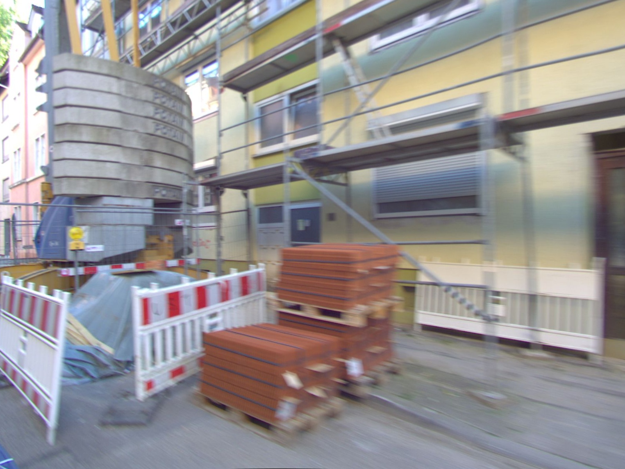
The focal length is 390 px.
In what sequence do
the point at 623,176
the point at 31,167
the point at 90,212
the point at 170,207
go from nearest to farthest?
the point at 623,176, the point at 90,212, the point at 170,207, the point at 31,167

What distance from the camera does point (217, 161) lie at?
9247 millimetres

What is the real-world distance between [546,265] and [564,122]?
1720 mm

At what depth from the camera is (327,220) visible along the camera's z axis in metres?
7.22

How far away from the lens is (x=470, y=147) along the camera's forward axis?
526 cm

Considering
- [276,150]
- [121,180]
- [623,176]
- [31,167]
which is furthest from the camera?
[31,167]

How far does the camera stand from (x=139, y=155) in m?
6.55

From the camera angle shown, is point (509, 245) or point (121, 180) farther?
point (121, 180)

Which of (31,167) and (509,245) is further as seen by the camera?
(31,167)

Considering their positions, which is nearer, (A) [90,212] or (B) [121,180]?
(A) [90,212]

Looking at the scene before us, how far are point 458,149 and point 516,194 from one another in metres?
0.92

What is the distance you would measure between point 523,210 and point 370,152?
2064 millimetres

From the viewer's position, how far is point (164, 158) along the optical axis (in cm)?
701

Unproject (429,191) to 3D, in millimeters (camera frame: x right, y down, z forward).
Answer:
(1731, -629, 5977)

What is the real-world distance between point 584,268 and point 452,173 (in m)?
1.94

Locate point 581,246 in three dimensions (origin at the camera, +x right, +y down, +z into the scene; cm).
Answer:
(312, 13, 481)

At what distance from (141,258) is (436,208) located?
16.5 feet

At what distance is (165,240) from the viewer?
7682 millimetres

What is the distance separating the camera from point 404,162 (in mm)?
5859

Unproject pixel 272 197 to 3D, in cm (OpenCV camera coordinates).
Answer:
(-86, -76, 833)

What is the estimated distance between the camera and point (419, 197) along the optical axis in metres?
6.08

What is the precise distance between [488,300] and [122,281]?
496cm

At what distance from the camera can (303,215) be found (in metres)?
7.84
